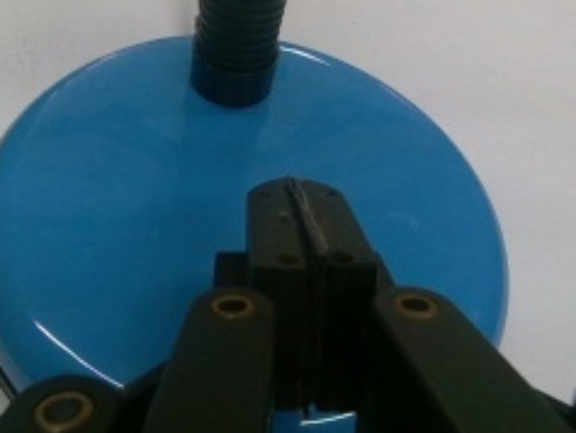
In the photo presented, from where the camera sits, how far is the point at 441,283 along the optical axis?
0.430ft

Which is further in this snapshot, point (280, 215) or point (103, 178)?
point (103, 178)

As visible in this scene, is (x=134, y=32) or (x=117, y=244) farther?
(x=134, y=32)

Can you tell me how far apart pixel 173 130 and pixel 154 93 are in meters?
0.01

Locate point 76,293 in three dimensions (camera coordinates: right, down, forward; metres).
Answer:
(-0.045, 0.016, 0.109)

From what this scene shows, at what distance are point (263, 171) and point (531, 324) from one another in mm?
89

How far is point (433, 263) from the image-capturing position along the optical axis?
133mm

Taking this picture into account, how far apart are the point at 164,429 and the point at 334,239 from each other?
43 mm

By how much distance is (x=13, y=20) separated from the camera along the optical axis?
0.634 feet

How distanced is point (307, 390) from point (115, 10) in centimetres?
18.5

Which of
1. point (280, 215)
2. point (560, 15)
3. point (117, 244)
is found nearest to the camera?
point (280, 215)

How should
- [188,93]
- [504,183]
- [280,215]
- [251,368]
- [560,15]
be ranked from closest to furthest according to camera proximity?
[251,368] → [280,215] → [188,93] → [504,183] → [560,15]

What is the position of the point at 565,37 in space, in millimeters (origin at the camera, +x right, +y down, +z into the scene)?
(132, -86, 266)

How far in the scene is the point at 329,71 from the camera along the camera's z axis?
17.0 cm

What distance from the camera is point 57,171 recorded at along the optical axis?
0.13 meters

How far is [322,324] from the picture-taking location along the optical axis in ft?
0.26

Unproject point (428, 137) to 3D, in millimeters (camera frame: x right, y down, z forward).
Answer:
(41, -23, 161)

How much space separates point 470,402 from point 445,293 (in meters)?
0.07

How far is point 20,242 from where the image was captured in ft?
0.37

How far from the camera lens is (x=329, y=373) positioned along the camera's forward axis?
81 mm

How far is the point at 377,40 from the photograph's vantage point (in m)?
0.23

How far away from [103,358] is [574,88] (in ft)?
0.74

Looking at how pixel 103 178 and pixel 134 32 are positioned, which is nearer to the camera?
pixel 103 178
